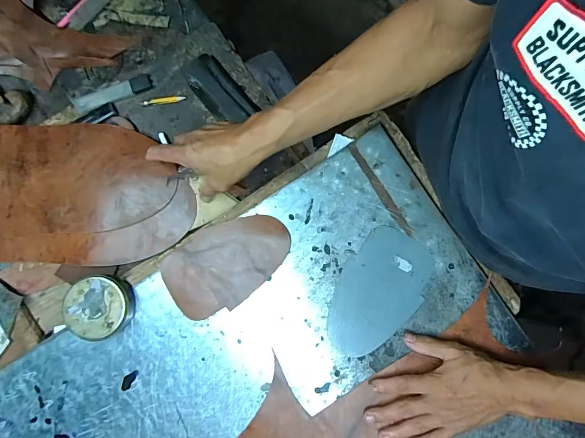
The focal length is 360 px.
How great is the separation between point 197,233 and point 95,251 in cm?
13.6

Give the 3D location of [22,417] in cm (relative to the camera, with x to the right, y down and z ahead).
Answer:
(-32.9, 24.5, 47.9)

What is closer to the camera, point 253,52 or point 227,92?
point 227,92

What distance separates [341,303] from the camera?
1.491 ft

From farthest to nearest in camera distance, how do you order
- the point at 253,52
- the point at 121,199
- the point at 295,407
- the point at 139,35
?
the point at 253,52 → the point at 139,35 → the point at 121,199 → the point at 295,407

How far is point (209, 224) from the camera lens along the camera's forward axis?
48.5 cm

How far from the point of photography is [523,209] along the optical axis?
29.5 centimetres

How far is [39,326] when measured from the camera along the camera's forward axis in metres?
0.514

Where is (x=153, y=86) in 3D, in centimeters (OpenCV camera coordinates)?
(-20.0, -19.3, 54.7)

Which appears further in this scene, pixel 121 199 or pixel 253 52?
pixel 253 52

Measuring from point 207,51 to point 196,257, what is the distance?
312mm

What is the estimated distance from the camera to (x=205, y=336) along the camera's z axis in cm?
47.1

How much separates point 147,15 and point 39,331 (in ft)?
1.586

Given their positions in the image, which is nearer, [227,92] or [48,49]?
[227,92]

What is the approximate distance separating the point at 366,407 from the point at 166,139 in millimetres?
442

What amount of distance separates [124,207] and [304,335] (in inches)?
11.44

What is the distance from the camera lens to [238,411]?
1.481 ft

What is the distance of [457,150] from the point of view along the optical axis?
365 mm

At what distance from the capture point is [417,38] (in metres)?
0.322

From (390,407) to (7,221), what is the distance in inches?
22.11

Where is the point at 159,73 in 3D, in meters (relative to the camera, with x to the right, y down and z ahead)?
(-0.192, -0.213, 0.552)

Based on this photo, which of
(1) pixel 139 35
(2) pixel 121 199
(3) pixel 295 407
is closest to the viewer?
(3) pixel 295 407

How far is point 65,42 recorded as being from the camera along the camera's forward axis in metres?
0.584
